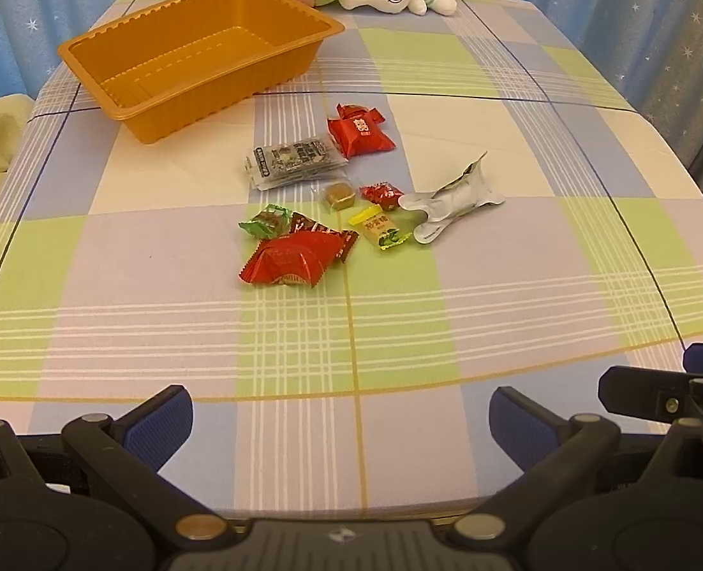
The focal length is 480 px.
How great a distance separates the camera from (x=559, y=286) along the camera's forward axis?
37.3cm

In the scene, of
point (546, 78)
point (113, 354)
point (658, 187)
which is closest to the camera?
point (113, 354)

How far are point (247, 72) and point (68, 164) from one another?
0.678ft

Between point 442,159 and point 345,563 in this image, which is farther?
point 442,159

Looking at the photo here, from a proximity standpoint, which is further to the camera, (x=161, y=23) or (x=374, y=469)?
(x=161, y=23)

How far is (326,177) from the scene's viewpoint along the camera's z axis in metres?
0.422

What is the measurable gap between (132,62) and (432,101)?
0.372 m

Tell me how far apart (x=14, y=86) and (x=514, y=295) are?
46.55 inches

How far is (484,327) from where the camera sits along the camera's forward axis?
344 mm

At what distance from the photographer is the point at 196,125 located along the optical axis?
1.492ft

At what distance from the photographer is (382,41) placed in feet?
1.949

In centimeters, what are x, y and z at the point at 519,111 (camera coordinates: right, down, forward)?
(20.5, -21.1, 52.7)

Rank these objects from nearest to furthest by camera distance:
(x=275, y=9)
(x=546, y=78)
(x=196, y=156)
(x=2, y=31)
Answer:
(x=196, y=156) < (x=275, y=9) < (x=546, y=78) < (x=2, y=31)

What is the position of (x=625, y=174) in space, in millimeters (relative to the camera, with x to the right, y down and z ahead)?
(319, -128, 478)

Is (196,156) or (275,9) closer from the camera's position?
(196,156)

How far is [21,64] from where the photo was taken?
0.802 metres

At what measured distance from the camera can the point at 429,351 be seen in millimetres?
328

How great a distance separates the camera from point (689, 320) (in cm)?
36.2

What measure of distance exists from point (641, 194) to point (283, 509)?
48.1cm

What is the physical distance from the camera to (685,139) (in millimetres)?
1167

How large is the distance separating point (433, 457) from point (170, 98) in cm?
36.1

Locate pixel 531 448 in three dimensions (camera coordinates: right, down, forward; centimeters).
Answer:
(4.6, 4.2, 11.1)

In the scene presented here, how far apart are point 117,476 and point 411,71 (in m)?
0.579
